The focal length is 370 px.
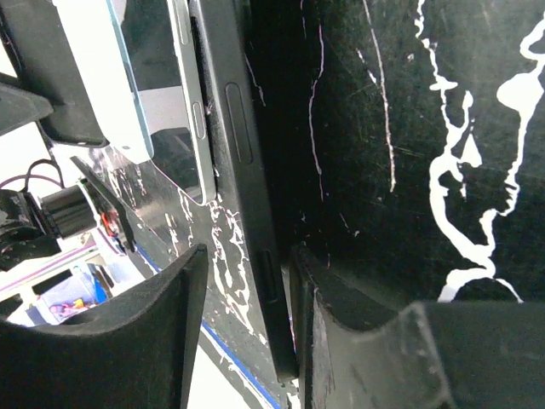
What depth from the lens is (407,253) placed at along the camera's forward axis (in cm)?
10.7

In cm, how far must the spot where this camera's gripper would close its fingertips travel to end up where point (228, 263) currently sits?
7.3

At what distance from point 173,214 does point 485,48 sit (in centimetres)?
22.8

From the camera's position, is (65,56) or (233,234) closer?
(233,234)

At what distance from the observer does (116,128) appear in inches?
10.06

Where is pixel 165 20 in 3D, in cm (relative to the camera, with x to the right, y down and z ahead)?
(-4.2, -7.3, 14.5)

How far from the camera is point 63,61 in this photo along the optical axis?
0.287 meters

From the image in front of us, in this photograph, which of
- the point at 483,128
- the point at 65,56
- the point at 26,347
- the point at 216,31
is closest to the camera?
the point at 26,347

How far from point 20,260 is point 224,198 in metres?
0.364

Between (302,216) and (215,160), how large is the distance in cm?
5.8

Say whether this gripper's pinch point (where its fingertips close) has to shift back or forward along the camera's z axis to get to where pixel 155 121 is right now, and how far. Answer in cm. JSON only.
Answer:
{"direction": "forward", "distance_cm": 5.0}

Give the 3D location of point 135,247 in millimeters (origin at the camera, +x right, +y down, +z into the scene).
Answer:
(-163, 51, 436)

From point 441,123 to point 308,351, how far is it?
63mm

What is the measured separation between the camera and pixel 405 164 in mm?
95

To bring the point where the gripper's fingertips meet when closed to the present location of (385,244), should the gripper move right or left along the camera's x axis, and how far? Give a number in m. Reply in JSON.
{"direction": "right", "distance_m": 0.044}

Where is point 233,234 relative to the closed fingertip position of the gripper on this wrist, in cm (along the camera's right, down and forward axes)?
(-1.0, -0.3, 4.7)

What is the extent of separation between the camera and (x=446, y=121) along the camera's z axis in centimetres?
8.2

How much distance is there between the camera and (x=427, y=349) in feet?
0.116

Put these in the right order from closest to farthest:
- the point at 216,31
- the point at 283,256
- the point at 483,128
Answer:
the point at 483,128, the point at 216,31, the point at 283,256

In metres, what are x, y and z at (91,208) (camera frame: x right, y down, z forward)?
(-0.232, 0.005, 0.468)

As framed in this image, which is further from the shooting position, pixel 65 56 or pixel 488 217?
pixel 65 56

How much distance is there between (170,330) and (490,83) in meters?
0.089

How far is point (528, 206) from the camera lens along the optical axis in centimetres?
7.6

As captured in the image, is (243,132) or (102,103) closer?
(243,132)

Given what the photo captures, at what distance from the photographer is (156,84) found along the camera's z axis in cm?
17.8

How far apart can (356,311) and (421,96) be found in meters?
0.050

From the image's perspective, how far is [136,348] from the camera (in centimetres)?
6.6
